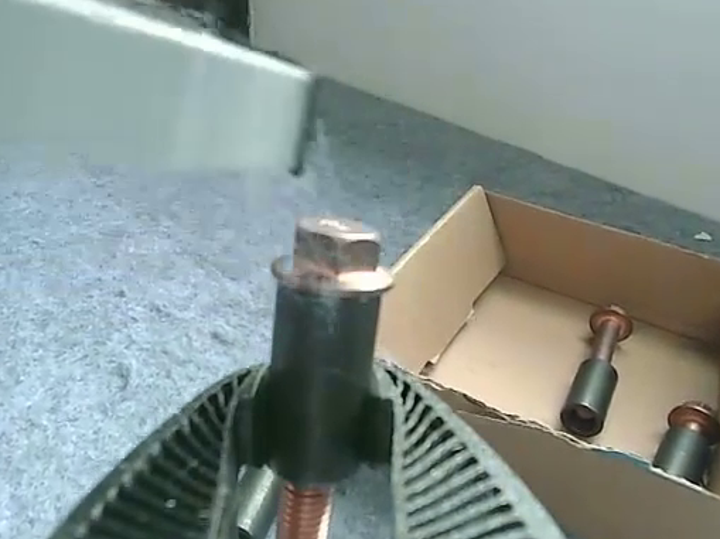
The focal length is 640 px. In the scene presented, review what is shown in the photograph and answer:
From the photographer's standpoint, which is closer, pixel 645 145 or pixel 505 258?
pixel 505 258

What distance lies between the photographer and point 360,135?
0.549 meters

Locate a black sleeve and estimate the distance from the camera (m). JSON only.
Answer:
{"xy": [318, 368], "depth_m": 0.105}

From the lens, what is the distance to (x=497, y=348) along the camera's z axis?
0.321 meters

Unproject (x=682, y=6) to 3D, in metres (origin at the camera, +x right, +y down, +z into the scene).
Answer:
(0.208, -0.170, 0.411)

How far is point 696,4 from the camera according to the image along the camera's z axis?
1.328 ft

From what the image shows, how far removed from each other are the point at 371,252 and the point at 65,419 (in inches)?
8.88

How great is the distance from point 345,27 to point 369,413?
583 millimetres

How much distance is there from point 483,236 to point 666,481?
0.565 ft

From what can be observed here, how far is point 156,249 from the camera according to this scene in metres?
0.391

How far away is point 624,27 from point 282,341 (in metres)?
0.428

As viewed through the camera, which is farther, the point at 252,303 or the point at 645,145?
the point at 645,145

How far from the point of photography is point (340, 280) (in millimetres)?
101

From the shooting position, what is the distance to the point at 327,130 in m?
0.556

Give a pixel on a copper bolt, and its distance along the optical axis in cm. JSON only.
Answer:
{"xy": [335, 246], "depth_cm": 10.0}

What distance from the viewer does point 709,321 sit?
0.326 metres

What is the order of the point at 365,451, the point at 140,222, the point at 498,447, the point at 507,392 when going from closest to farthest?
the point at 365,451
the point at 498,447
the point at 507,392
the point at 140,222

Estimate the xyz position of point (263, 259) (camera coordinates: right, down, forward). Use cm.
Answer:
(-5.8, -0.6, 38.6)

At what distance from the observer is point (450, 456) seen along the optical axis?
0.316 ft
